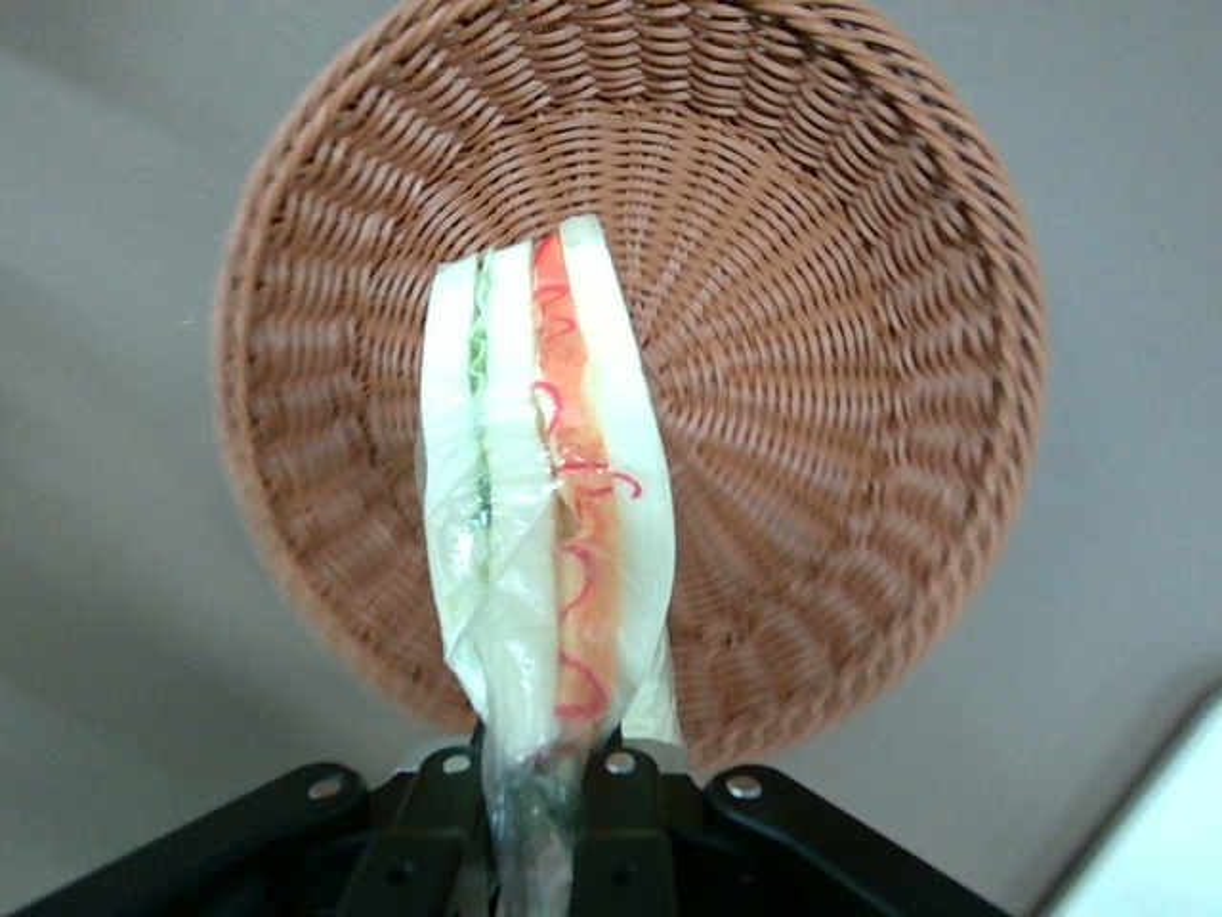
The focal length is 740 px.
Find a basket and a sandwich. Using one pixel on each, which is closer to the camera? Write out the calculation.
Basket: pixel (841, 287), depth ≈ 28.6 cm
Sandwich: pixel (550, 516), depth ≈ 16.7 cm
Depths: 16.7 < 28.6
Closer: sandwich
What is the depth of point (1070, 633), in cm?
32.0
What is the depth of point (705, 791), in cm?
11.0
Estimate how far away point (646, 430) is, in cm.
17.6
